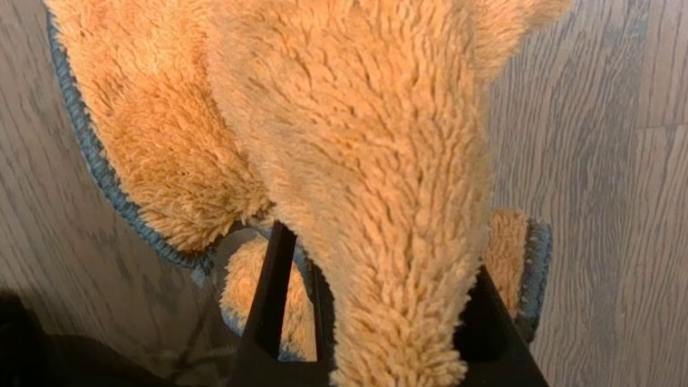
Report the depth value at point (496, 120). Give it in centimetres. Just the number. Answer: 45.1
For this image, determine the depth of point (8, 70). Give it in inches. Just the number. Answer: 17.5
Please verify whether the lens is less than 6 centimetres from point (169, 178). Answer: No
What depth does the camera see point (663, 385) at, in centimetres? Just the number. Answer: 54.8
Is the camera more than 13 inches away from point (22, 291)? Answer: Yes
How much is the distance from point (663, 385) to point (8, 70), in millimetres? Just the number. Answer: 632
